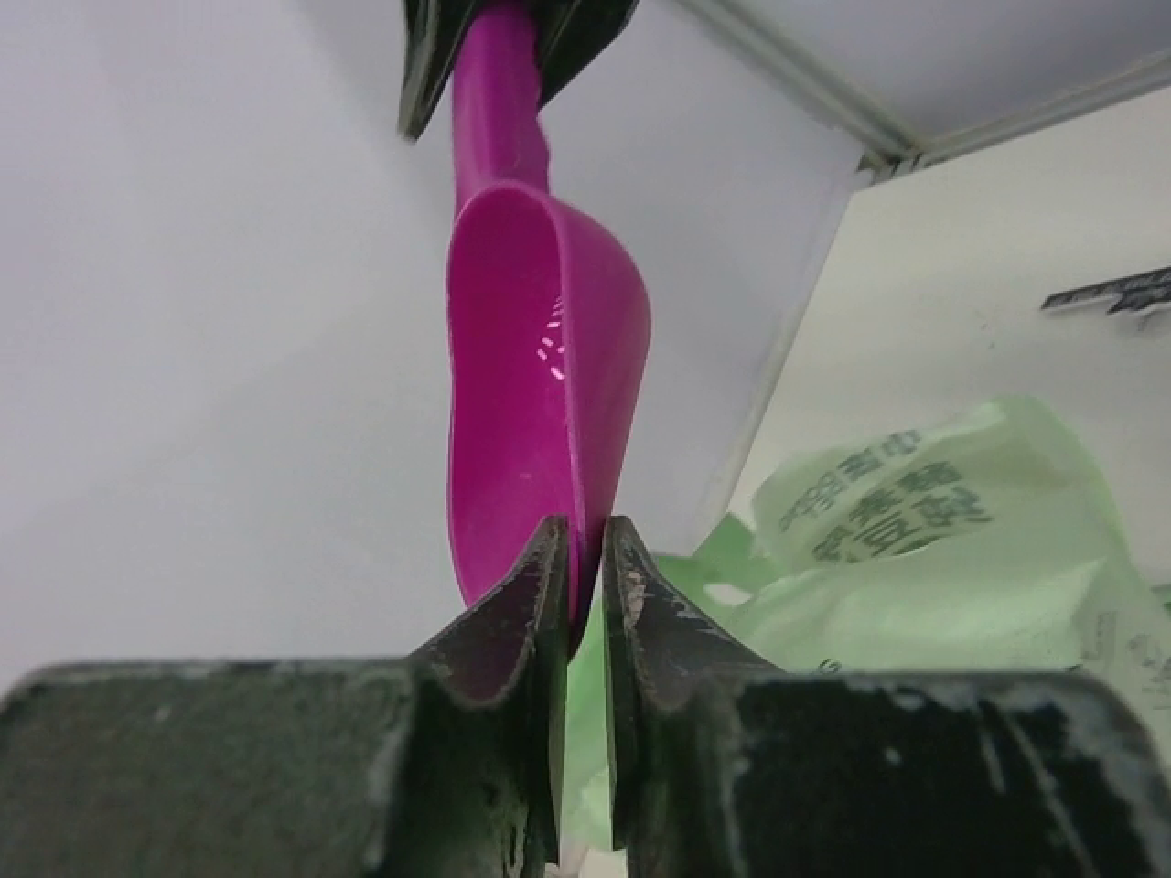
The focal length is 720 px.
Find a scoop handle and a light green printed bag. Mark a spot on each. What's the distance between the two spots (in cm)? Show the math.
Scoop handle: at (498, 136), depth: about 20.5 cm
Light green printed bag: at (957, 544), depth: about 22.2 cm
Difference in the image plane: about 18.5 cm
Depth difference = 22.2 - 20.5 = 1.7 cm
Distance = sqrt(difference in the image plane^2 + depth difference^2) = sqrt(18.5^2 + 1.7^2) = 18.6 cm
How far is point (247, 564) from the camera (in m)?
0.610
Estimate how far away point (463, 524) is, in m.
0.202
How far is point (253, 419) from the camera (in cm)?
60.2
